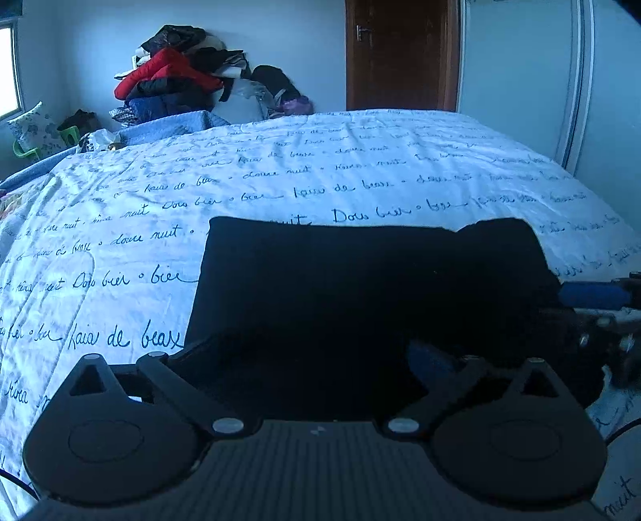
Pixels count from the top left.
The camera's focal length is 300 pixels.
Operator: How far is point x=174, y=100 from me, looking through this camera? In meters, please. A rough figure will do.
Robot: Approximately 1.41 m
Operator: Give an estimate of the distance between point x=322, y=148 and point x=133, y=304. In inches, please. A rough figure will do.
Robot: Approximately 14 in
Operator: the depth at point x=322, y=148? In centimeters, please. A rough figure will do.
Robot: Approximately 44 cm
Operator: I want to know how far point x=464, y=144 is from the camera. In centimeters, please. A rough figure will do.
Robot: Approximately 46 cm
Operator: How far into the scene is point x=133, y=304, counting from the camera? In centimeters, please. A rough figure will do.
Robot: Approximately 21 cm
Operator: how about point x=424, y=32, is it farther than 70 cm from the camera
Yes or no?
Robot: Yes
